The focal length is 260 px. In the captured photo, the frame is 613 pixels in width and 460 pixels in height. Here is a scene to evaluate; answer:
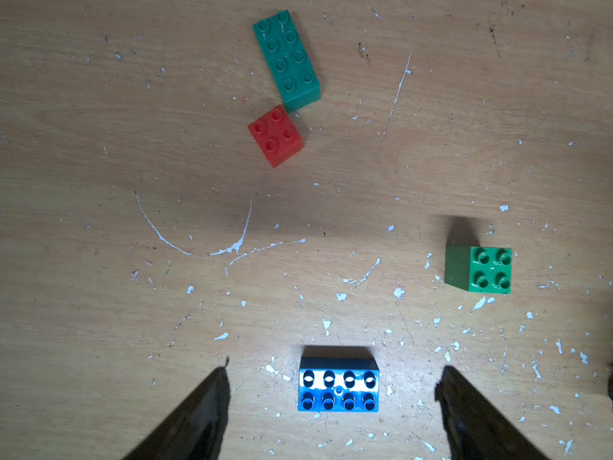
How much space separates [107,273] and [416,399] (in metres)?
0.283

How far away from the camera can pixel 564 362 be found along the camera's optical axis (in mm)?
212

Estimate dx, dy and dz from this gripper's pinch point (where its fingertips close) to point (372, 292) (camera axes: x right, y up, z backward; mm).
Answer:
(51, 0, -125)

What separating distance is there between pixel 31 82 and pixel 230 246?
207 mm

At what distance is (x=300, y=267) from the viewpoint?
0.223m

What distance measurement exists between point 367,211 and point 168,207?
17.0 cm

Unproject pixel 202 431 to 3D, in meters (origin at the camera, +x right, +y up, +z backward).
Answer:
(-0.031, -0.057, -0.079)

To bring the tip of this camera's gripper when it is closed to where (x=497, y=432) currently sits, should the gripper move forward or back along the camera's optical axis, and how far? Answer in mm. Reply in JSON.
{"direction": "back", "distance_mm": 35}

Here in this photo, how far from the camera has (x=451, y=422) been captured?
0.078m

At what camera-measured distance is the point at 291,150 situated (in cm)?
21.3

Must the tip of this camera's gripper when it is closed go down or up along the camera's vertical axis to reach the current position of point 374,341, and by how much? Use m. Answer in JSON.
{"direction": "down", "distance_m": 0.040}

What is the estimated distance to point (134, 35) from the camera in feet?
0.753

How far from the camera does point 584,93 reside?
0.694ft

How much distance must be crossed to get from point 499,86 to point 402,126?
0.093 m

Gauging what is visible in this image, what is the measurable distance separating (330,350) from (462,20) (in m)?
0.293

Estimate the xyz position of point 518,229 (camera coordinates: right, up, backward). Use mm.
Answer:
(188, 1, -214)

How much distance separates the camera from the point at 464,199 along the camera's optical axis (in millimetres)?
216

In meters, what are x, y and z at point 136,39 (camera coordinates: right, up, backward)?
(-0.142, 0.150, -0.229)

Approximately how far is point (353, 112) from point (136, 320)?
9.77 inches

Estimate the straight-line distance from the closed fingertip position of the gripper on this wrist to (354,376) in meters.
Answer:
0.123

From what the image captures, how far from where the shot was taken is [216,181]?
226 millimetres

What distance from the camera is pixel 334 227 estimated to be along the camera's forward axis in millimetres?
221
